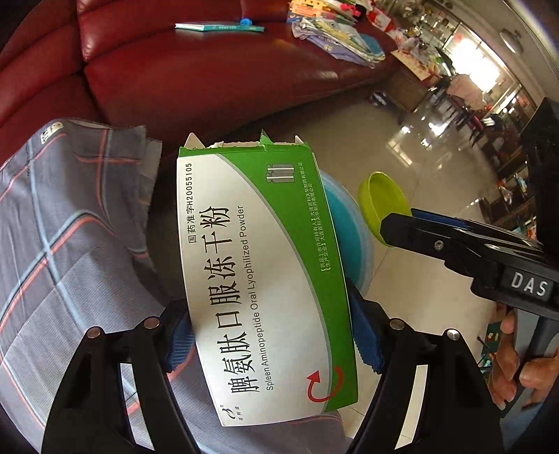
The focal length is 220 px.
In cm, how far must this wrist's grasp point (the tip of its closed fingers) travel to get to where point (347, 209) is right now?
20.3

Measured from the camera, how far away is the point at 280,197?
0.319ft

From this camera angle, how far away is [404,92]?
1176 millimetres

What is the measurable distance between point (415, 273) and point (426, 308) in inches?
7.27

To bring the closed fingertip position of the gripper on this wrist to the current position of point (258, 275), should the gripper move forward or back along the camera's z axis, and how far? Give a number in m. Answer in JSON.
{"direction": "back", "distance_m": 0.044}

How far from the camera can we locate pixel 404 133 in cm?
139.5

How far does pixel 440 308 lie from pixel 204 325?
1.215m

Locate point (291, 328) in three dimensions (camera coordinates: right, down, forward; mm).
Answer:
(8, 43, 83)

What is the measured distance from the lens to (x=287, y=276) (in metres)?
0.089

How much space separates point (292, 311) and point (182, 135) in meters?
0.374

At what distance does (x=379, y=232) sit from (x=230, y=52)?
1.948 feet

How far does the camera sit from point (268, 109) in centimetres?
49.0

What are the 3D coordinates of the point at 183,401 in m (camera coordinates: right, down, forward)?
(-0.065, 0.125, 0.107)

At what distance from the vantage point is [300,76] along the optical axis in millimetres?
506

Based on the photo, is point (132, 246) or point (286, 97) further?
point (286, 97)

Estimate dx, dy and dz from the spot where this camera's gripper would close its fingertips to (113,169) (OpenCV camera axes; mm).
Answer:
(-253, -127, 132)

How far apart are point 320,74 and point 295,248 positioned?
2.293ft

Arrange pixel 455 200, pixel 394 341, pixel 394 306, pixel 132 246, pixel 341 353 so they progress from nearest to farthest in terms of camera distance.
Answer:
pixel 394 341, pixel 341 353, pixel 132 246, pixel 394 306, pixel 455 200

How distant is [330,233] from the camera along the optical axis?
0.320 ft

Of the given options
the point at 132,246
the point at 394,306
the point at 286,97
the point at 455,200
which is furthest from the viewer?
the point at 455,200

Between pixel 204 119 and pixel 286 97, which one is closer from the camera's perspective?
pixel 204 119

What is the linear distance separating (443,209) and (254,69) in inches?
56.32

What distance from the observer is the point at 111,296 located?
0.401 ft

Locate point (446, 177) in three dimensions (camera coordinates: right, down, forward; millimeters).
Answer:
(1475, -424, 1359)

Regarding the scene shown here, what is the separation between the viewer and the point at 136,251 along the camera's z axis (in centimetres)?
27.8

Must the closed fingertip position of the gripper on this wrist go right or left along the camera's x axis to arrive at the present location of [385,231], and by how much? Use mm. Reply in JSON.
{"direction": "right", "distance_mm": 65}

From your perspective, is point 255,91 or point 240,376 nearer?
point 240,376
